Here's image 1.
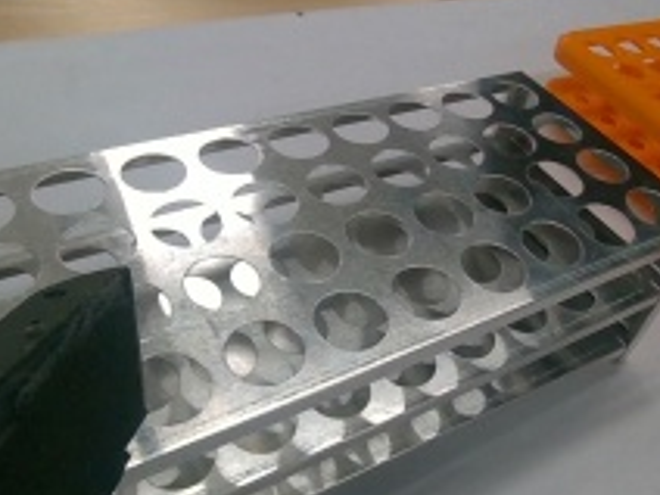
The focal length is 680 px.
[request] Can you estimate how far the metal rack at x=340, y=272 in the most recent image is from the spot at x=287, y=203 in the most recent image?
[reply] Around 0.029 meters
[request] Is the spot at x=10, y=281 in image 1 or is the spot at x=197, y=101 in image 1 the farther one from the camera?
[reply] The spot at x=197, y=101 in image 1
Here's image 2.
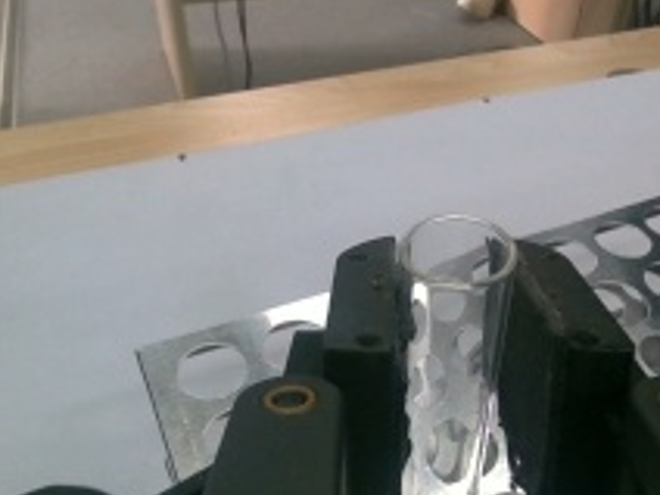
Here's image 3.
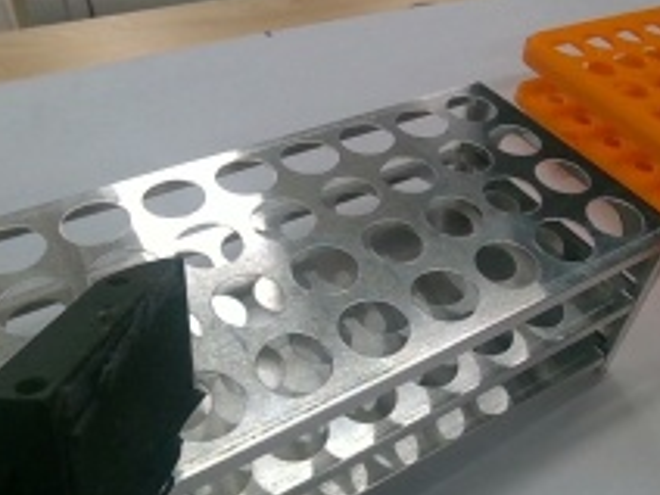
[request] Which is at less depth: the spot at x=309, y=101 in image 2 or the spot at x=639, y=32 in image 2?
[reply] The spot at x=309, y=101 in image 2
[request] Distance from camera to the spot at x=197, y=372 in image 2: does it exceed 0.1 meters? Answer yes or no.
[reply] Yes
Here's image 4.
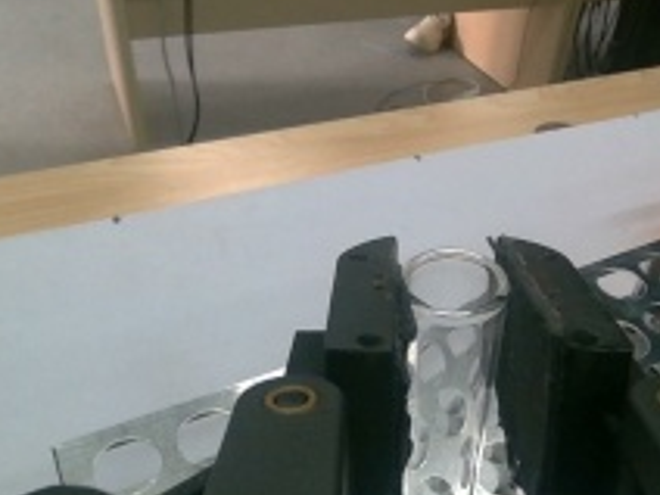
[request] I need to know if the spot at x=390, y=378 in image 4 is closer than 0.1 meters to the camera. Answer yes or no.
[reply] Yes
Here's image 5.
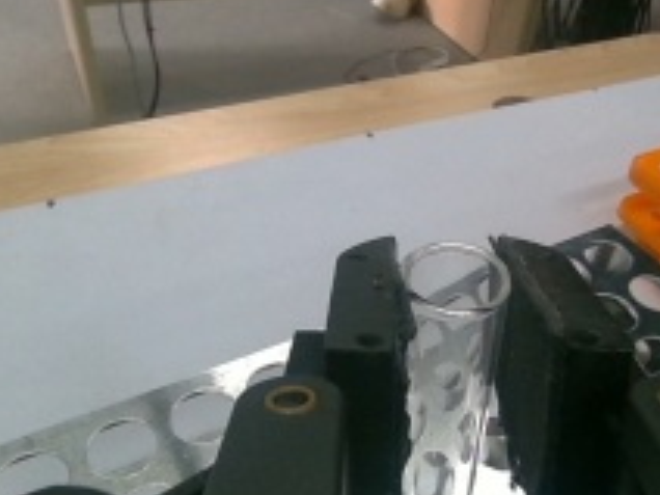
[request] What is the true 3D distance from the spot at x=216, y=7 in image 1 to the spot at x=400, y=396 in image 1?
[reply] Around 0.370 meters
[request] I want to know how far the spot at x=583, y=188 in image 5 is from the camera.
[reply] Around 0.416 meters
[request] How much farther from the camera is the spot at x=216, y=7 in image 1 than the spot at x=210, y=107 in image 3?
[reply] 0.103 meters
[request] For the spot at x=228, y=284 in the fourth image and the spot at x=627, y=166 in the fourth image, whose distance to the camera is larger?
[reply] The spot at x=627, y=166 in the fourth image
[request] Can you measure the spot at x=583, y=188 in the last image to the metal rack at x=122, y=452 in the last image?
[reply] Around 0.330 meters
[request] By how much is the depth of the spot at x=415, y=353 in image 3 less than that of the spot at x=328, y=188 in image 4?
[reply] 0.263 meters
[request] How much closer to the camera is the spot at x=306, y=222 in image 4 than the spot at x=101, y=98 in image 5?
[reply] 1.253 meters
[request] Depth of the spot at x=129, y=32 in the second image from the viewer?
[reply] Around 2.250 meters
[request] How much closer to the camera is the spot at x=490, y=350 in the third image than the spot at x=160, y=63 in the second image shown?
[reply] 1.865 meters
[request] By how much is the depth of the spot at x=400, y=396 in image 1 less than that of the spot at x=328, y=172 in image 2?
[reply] 0.195 meters
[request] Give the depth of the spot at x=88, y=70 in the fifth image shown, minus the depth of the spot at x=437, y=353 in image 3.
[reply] 1.427 meters
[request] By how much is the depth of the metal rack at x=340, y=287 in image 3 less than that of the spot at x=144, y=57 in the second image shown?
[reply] 1.929 meters
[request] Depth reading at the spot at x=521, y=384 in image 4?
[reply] Around 0.089 meters
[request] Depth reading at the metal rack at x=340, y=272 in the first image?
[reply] Around 0.178 meters
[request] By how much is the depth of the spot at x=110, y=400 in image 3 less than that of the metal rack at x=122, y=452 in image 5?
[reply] 0.109 meters
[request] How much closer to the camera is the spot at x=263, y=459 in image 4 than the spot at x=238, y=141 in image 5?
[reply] 0.410 meters
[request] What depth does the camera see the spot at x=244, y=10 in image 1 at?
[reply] Around 0.480 meters
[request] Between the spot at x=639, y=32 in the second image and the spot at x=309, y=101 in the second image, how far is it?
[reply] Around 0.309 meters
